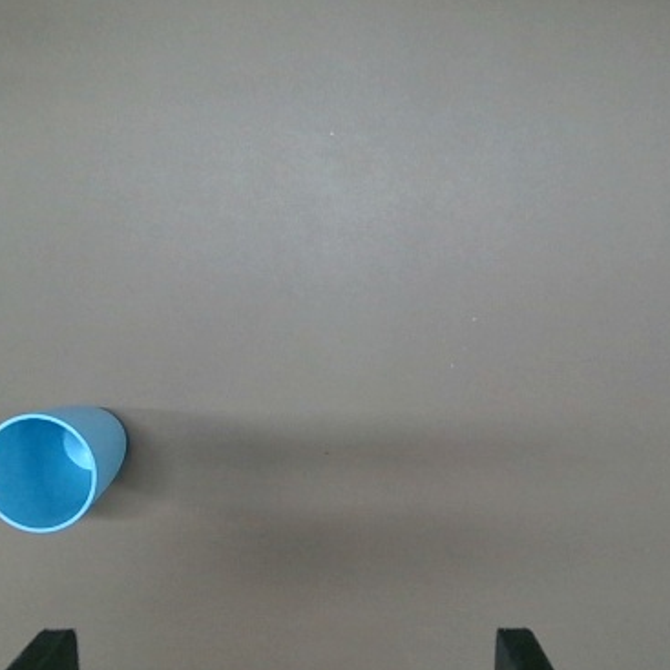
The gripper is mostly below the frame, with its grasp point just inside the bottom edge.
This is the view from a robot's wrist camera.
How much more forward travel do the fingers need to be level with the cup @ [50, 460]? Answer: Something like 37.4 cm.
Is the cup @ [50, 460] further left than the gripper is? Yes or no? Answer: yes
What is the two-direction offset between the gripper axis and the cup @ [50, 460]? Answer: You'd move 20.8 cm left and 3.5 cm down.
